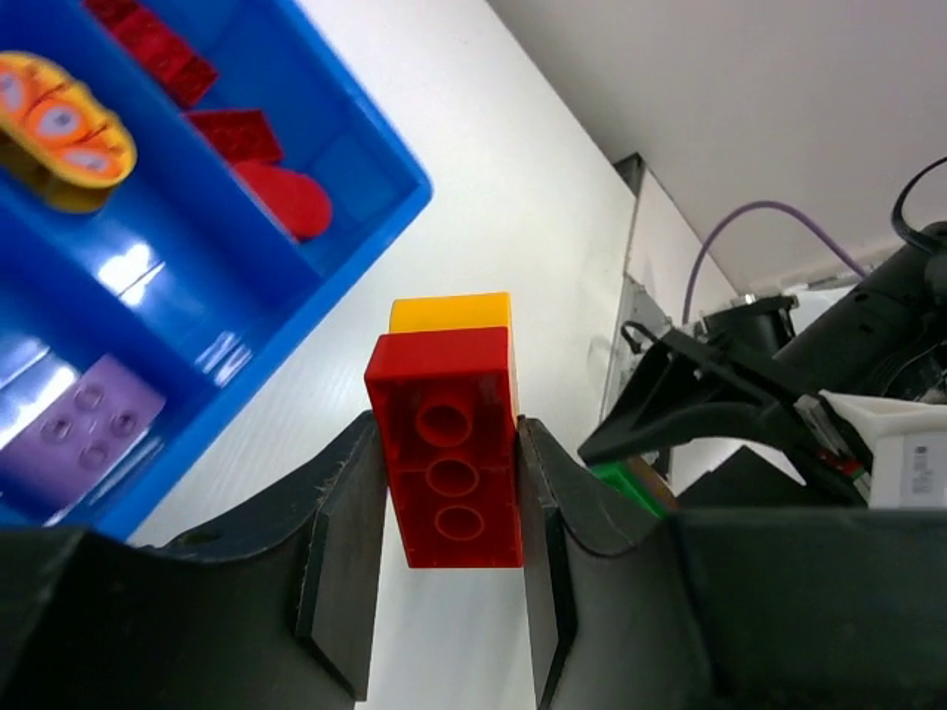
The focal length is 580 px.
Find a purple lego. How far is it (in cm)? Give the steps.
Location: (82, 429)
Endpoints: (50, 405), (112, 466)
Size in the image = √((112 - 50)² + (466 - 405)²) = 87 px
Actual size ≈ 3.2 cm
Depth = focal length × actual size / size in the image = 580 × 3.2 / 87 = 21.3 cm
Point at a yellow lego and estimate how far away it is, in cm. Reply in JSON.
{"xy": [452, 312], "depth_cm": 14.8}
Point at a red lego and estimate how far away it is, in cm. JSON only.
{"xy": [444, 451], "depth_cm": 13.7}
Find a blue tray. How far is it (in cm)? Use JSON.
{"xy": [397, 190], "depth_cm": 34.7}
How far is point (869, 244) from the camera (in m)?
0.76
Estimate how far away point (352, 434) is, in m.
0.13
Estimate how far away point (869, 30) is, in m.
0.57
